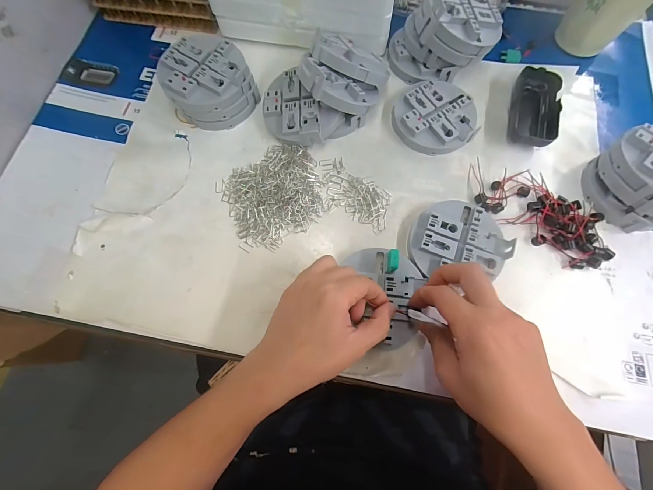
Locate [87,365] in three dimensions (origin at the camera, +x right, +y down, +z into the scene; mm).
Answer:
(-861, 433, 1060)

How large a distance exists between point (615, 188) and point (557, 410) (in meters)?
0.27

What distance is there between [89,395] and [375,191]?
1332 mm

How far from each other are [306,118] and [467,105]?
20.3 cm

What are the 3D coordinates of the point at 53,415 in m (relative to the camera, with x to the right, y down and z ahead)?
(-0.944, 0.589, 1.018)

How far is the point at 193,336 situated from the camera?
0.30m

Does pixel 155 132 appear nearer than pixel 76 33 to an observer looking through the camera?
Yes

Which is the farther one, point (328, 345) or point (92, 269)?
point (92, 269)

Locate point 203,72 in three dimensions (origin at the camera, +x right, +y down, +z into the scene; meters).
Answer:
(-0.147, -0.205, 0.351)

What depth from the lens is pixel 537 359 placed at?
0.22m

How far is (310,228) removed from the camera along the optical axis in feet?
1.14

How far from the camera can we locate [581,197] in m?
0.35

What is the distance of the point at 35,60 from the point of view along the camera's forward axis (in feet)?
1.25

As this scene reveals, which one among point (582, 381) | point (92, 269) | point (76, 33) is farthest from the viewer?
point (76, 33)

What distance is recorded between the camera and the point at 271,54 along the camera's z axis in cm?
42.8

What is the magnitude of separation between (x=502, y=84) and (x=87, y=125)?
1.836 feet

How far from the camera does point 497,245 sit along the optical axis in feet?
1.06

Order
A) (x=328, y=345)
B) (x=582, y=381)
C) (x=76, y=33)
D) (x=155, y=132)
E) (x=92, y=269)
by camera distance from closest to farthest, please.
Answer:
1. (x=328, y=345)
2. (x=582, y=381)
3. (x=92, y=269)
4. (x=155, y=132)
5. (x=76, y=33)

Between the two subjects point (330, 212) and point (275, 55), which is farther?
point (275, 55)

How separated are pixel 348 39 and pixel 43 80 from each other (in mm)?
412

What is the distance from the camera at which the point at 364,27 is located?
381 millimetres

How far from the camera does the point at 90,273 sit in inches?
12.97

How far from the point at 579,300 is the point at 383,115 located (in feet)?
1.03
